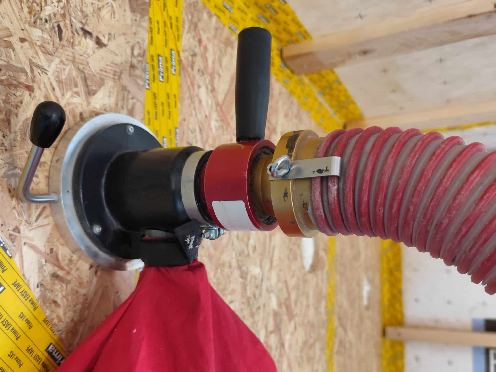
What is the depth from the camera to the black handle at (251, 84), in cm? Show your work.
Opposite edges: (254, 27), (249, 141)
Physical span parallel to the image plane ≈ 9.9 cm
Span in pixels = √((254 - 249)² + (141 - 27)²) = 114 px
Focal length ≈ 420 px
Distance = focal length · physical span / span in pixels = 420 · 9.9 / 114 = 36.5 cm
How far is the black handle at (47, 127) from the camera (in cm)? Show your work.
Opposite edges: (47, 101), (47, 148)
Physical span parallel to the image plane ≈ 3.7 cm
Span in pixels = 148 - 101 = 47 px
Distance = focal length · physical span / span in pixels = 420 · 3.7 / 47 = 33.1 cm
